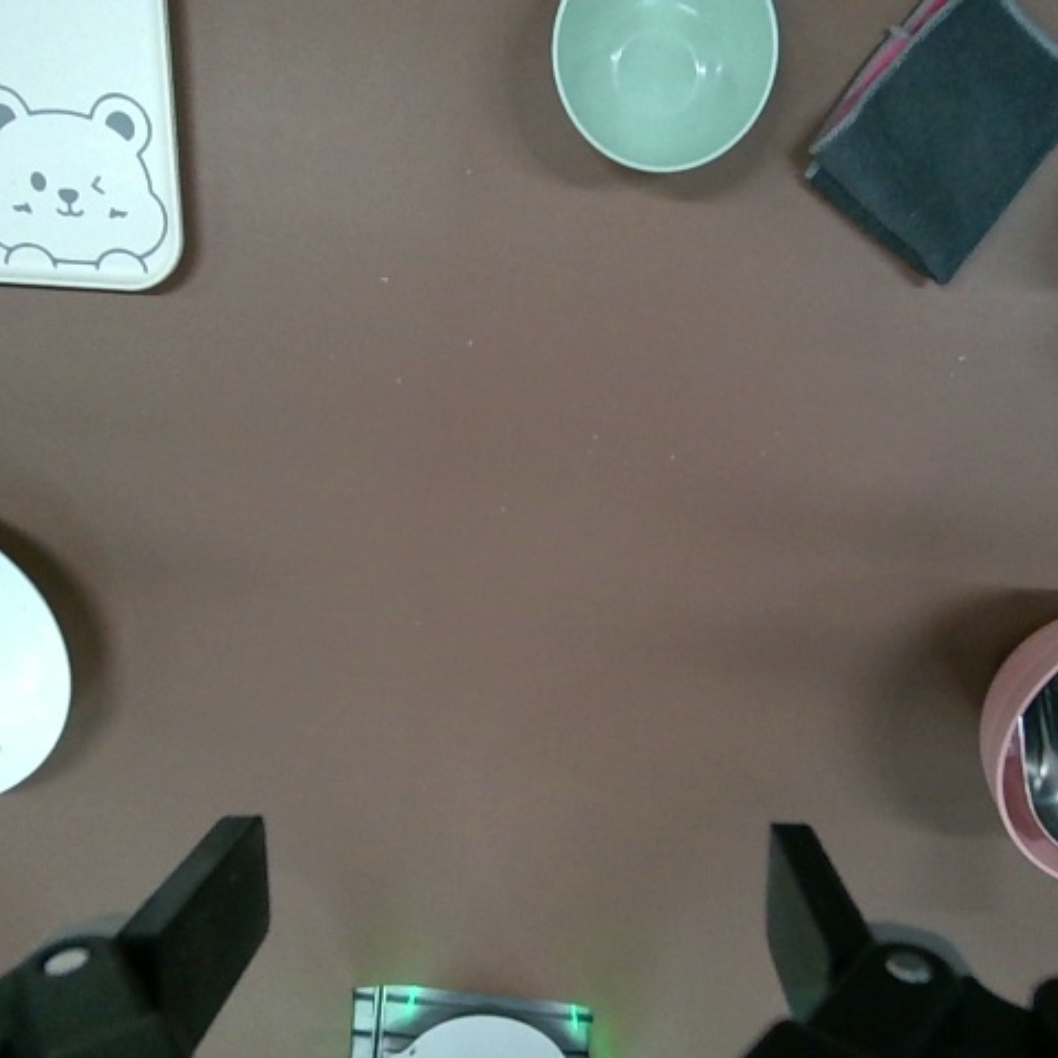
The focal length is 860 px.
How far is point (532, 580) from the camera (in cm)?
59.1
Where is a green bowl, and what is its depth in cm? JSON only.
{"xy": [660, 78], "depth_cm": 49.1}
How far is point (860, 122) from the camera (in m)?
0.491
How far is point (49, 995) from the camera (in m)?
0.099
